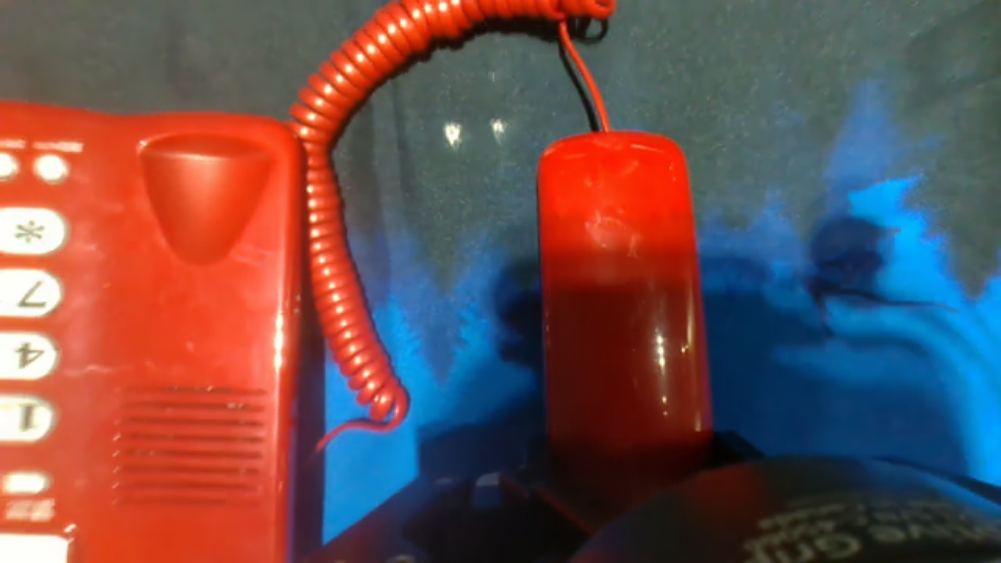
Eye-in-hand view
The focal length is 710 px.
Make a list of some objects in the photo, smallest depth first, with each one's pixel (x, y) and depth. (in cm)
- red telephone base: [150, 263]; 21.7 cm
- red coiled cord: [402, 30]; 23.0 cm

